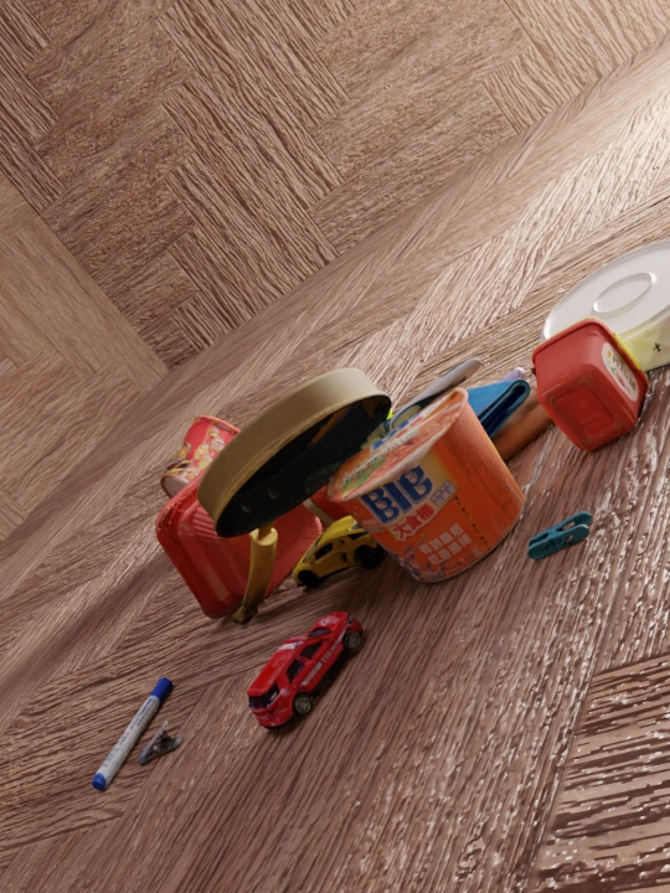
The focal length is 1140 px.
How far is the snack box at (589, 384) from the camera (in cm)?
97.3
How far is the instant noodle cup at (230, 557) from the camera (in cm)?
124.2
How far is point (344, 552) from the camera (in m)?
1.115
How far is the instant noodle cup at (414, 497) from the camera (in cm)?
98.2
